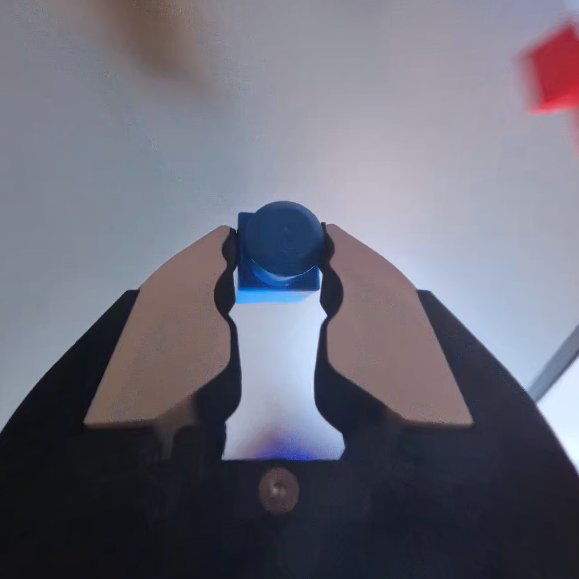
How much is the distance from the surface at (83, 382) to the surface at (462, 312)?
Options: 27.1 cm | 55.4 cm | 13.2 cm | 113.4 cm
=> 27.1 cm
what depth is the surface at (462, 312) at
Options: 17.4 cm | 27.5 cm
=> 27.5 cm
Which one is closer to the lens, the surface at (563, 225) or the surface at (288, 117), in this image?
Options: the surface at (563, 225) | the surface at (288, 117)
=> the surface at (288, 117)
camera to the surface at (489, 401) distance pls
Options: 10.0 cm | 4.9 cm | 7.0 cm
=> 7.0 cm
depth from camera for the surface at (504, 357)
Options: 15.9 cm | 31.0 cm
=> 31.0 cm
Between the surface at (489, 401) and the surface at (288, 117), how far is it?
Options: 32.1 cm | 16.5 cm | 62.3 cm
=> 16.5 cm
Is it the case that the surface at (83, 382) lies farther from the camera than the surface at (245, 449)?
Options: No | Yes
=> No
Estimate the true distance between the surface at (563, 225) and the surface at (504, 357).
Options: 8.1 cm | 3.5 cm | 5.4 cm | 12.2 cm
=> 12.2 cm
